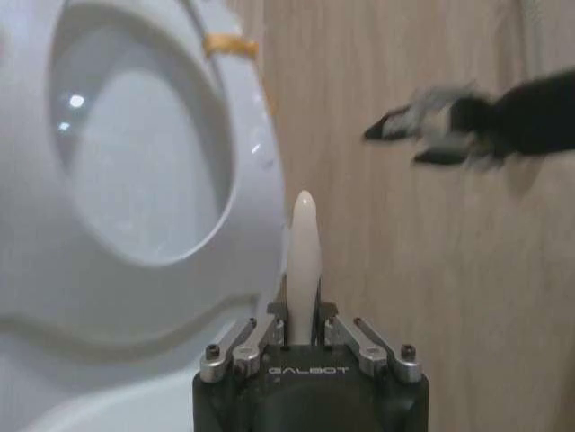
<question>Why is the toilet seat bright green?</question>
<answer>The toilet seat isn't green; it's white.</answer>
<question>Tell me how far it is between the spot located at (134,136) and the toilet bowl located at (107,396). A rough figure will do. Reply in plain English.</question>
<answer>The estimated distance from the toilet bowl located at (107,396) to the spot located at (134,136) is 25cm.</answer>
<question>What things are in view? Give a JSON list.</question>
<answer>["toilet", "toilet seat", "robot gripper", "long white rounded object", "second robot arm", "orange band", "wood-look surface"]</answer>
<question>between the toilet bowl located at (107,396) and the spot located at (134,136) which is further from camera
Reply in plain English.</question>
<answer>Of the toilet bowl located at (107,396) and the spot located at (134,136), the one with the larger depth is the spot located at (134,136).</answer>
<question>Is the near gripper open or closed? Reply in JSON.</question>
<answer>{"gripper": "closed"}</answer>
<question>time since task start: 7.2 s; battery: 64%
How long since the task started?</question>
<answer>7.2 s</answer>
<question>Please report the distance between the lens and point (207,145). A rough figure will do. Reply in plain English.</question>
<answer>Relative to the camera, point (207,145) sits at a depth of 46cm.</answer>
